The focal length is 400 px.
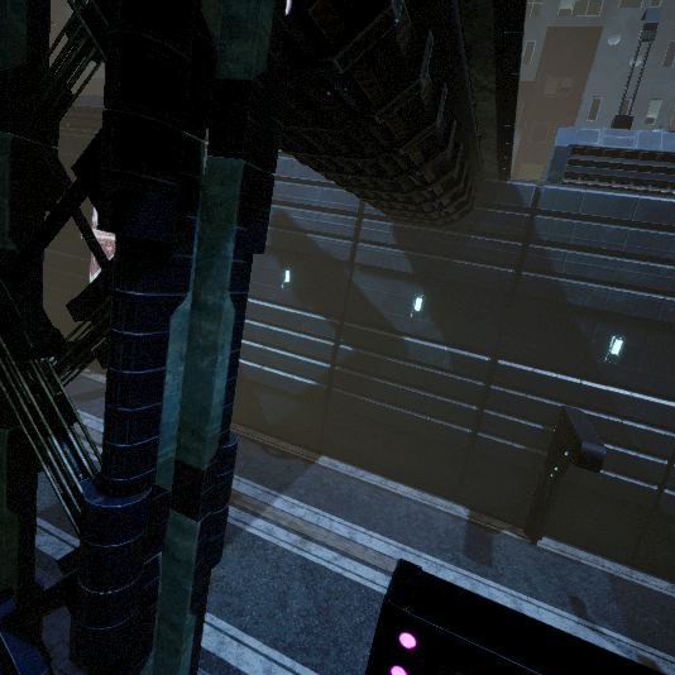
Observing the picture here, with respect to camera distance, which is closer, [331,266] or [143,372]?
[143,372]

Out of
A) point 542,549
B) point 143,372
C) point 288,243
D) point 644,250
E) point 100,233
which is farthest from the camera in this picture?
point 100,233

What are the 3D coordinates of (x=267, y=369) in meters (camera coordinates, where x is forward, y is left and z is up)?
(18.00, 3.11, -1.43)

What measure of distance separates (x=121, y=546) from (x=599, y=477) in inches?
605

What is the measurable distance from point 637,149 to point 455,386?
947 centimetres

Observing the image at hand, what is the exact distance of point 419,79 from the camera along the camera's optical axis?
186 inches

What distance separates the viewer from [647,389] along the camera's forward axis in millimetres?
12933

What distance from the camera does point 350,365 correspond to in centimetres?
1647

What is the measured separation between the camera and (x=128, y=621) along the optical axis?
2.91 m

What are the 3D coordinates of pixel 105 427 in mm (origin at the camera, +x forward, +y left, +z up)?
(2628, 1497, -583)

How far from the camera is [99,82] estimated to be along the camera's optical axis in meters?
38.0

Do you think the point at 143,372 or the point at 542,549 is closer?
the point at 143,372

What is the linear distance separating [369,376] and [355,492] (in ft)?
14.7

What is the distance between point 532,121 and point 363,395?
1006 inches

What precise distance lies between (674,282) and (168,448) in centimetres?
1495

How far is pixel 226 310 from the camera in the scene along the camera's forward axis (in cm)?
317

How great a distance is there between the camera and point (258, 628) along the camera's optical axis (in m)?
9.17

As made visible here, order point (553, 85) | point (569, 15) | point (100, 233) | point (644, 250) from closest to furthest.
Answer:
point (644, 250), point (100, 233), point (569, 15), point (553, 85)

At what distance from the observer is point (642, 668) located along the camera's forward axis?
112 inches

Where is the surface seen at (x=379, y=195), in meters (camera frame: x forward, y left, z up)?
(10.64, -1.11, 3.73)

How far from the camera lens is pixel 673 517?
1308 centimetres

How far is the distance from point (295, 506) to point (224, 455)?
441 inches

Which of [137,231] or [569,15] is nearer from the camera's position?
[137,231]
